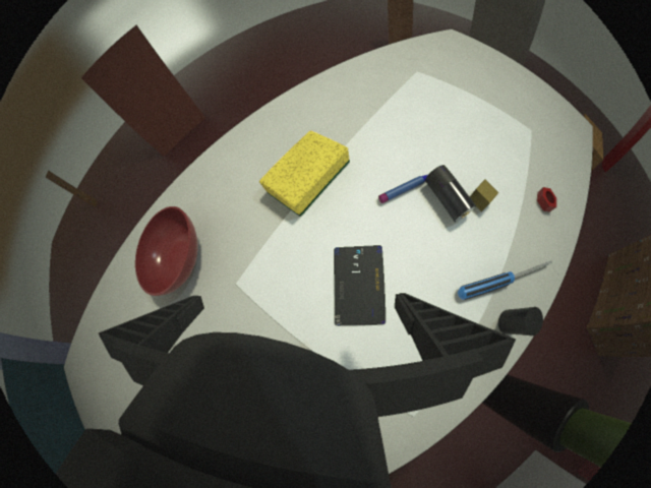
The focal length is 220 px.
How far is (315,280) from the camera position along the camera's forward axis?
0.24m

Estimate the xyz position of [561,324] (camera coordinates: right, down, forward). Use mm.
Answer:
(1268, 434, 629)

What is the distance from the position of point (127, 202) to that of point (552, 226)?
8.235 feet

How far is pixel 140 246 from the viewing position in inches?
10.07

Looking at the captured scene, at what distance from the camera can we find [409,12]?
863 millimetres

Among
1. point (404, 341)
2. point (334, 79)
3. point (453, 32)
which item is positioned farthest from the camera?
point (453, 32)

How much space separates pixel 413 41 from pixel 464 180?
0.49 m

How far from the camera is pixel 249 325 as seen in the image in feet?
0.78

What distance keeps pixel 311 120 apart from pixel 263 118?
95 millimetres

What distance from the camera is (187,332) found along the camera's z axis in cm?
24.6

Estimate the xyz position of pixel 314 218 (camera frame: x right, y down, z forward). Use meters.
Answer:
(-0.013, -0.031, 0.261)

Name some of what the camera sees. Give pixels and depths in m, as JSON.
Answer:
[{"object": "card", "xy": [359, 286], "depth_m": 0.228}, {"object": "cylinder", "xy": [521, 321], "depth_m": 0.145}, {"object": "battery", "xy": [450, 192], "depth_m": 0.211}, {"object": "cube", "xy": [483, 195], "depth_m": 0.208}, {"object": "screwdriver", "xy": [493, 283], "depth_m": 0.188}, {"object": "bowl", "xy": [166, 252], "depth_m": 0.286}]

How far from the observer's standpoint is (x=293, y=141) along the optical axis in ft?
1.01

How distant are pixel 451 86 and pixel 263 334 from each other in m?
0.52

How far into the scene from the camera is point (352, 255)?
239 millimetres

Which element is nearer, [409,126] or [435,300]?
[435,300]

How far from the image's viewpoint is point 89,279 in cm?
130.5
